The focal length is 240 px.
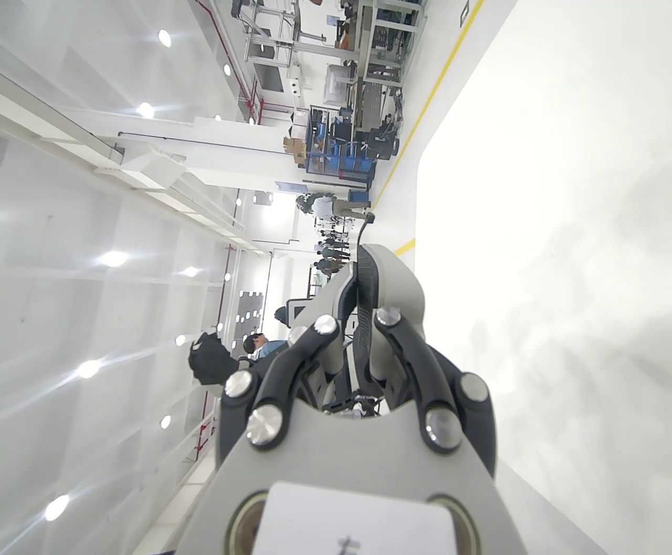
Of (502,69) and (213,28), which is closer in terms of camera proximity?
(502,69)

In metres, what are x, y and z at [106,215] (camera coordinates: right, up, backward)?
(-4.683, 0.832, -4.402)

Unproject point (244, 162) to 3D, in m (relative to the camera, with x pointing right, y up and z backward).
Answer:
(-2.617, 2.293, -5.492)

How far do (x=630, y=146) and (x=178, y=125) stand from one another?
22.592ft

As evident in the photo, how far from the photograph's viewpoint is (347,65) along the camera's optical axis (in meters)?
3.85

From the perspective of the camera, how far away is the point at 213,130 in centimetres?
535.6

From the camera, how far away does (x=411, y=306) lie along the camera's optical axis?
100 mm

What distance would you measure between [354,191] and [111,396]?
20.795 ft

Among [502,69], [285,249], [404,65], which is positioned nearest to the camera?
[502,69]

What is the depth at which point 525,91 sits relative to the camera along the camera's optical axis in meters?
0.29

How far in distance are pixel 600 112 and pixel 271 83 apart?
27.259 feet

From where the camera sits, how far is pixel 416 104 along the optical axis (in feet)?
9.53

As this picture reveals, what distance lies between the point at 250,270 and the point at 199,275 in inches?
61.38

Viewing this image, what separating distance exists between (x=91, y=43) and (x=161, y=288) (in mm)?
4417

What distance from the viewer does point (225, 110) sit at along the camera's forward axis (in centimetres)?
643.2

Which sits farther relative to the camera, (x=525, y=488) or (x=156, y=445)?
(x=156, y=445)

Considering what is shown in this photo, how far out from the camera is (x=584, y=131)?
21.8cm

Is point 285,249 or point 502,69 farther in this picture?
point 285,249

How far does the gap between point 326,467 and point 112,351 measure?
645.7 centimetres

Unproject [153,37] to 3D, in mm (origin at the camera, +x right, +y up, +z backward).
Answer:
(-3966, 4355, -4566)

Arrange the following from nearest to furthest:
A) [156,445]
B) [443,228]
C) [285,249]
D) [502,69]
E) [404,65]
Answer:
[502,69], [443,228], [404,65], [156,445], [285,249]

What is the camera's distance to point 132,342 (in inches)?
184.13

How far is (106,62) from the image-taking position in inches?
154.12
